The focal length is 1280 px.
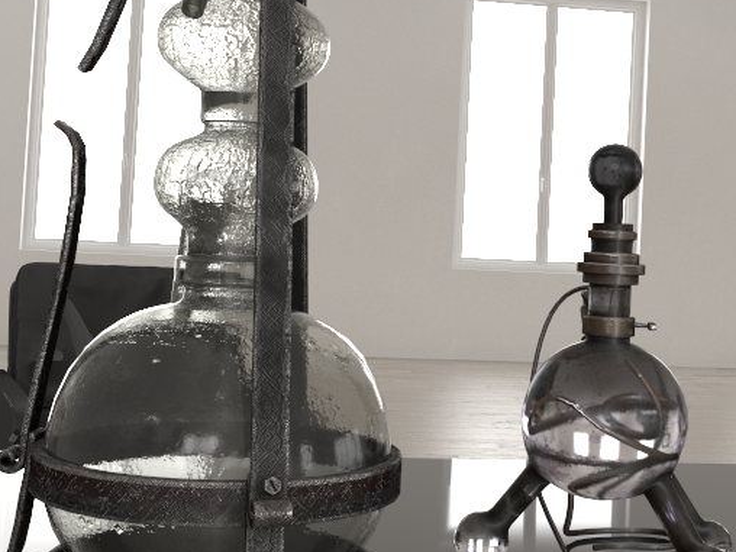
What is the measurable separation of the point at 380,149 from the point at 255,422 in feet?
36.0

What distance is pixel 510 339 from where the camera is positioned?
11803mm

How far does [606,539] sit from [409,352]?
10.7m

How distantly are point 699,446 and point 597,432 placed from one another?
21.8ft

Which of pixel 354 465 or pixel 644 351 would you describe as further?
pixel 644 351

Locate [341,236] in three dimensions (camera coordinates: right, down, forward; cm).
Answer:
(-24, -36, 1160)

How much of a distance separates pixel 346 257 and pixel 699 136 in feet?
11.6

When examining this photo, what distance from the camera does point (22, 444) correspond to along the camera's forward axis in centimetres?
80

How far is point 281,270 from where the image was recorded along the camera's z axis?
708 millimetres

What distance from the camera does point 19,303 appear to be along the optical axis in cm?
450

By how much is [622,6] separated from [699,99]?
1.15m

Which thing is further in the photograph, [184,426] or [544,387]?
[544,387]

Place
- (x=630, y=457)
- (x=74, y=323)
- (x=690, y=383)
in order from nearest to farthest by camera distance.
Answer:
1. (x=630, y=457)
2. (x=74, y=323)
3. (x=690, y=383)

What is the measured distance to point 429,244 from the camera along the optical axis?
460 inches

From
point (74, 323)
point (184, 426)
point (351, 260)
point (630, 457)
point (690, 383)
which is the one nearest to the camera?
point (184, 426)

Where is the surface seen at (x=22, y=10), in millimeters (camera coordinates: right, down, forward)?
(-3002, -2314, 11245)

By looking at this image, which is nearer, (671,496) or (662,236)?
(671,496)

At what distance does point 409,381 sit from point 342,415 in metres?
9.12

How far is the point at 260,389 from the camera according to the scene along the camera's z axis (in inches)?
27.5

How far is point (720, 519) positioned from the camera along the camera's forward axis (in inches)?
44.7

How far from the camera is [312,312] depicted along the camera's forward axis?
38.1 feet

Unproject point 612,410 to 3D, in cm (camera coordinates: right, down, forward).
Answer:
(16, 9, 86)

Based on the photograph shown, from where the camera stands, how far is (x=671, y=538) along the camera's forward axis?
34.4 inches
